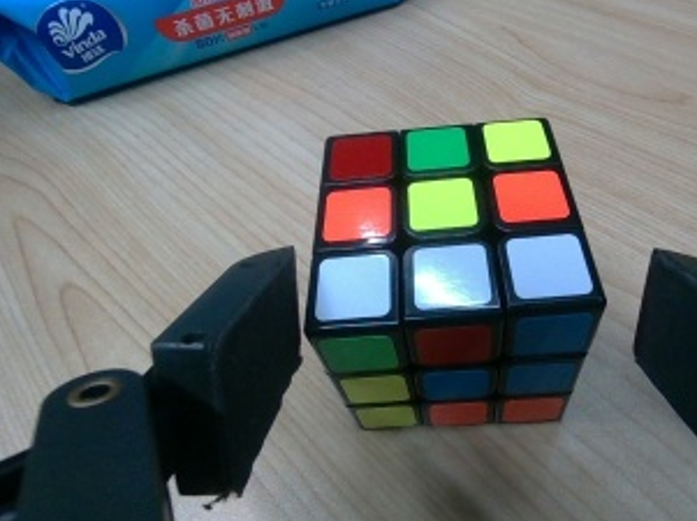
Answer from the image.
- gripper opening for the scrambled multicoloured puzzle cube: 4.7 centimetres
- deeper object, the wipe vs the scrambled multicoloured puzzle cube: the wipe
